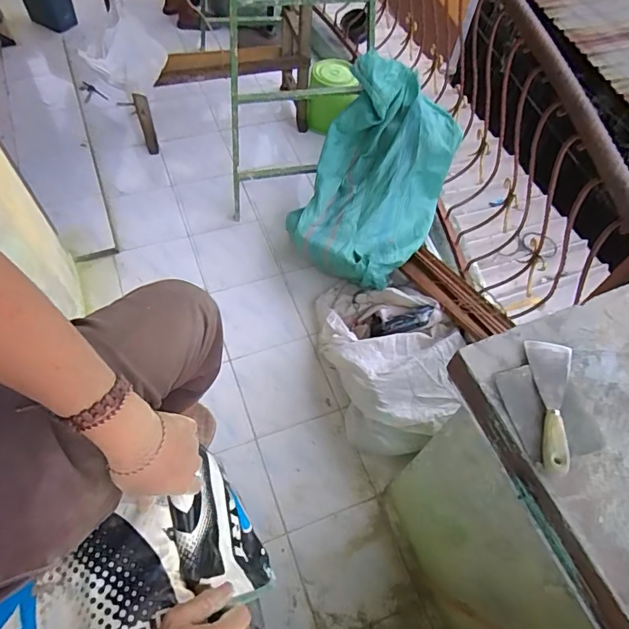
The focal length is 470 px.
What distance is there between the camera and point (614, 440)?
66.5 centimetres

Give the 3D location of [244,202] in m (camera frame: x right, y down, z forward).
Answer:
(-0.287, -0.460, 1.921)

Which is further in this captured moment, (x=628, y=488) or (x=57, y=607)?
(x=628, y=488)

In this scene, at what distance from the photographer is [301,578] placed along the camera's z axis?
1306mm

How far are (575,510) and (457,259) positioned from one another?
4.027ft

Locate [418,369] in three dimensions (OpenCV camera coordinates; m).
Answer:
(0.310, 0.165, 1.398)

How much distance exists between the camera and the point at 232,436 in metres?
1.47

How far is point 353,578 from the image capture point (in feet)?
4.33

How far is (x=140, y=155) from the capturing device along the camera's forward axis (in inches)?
82.25

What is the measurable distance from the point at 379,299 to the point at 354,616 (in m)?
0.95

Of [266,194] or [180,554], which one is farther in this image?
[266,194]

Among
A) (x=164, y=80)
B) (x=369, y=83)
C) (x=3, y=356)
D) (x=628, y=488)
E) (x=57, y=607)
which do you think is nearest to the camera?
(x=3, y=356)

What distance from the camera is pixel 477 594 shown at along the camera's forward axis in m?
1.02

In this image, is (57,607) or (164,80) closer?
(57,607)

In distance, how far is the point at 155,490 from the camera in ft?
1.38

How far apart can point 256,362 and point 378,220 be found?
662 mm

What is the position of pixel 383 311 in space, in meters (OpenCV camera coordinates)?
(0.235, -0.011, 1.613)

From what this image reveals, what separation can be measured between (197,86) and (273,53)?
0.40 meters

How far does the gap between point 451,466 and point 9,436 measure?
0.82 meters

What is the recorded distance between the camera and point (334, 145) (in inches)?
69.15

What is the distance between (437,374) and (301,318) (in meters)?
0.52

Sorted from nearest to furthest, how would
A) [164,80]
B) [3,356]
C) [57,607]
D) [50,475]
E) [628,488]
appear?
[3,356]
[50,475]
[57,607]
[628,488]
[164,80]

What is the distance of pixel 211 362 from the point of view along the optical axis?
1.955ft
